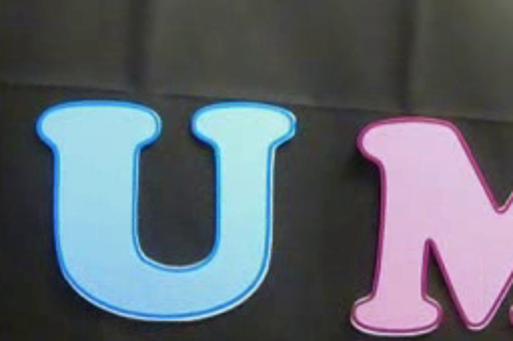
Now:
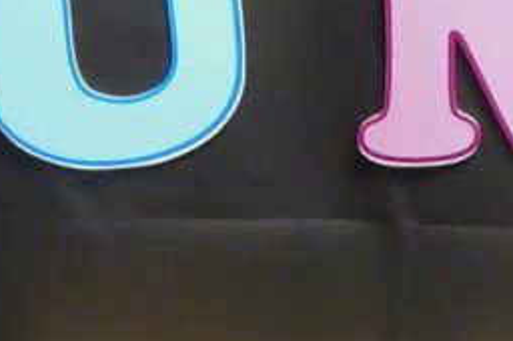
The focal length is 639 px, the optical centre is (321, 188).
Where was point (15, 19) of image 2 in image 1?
[91, 193]
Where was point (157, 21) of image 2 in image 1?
[206, 211]
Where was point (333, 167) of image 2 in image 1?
[327, 331]
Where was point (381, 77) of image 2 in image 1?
[372, 270]
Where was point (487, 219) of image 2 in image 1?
out of view
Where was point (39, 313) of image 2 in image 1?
out of view
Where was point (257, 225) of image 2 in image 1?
out of view
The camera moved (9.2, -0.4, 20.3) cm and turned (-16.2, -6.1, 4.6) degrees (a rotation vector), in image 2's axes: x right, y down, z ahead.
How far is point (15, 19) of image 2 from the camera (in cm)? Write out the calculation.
Same point in image 1: (91, 193)
Lens distortion: too large to triangulate
Depth ≈ 59.3 cm
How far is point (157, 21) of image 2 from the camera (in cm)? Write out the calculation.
Same point in image 1: (206, 211)
Lens distortion: too large to triangulate
Depth ≈ 58.8 cm
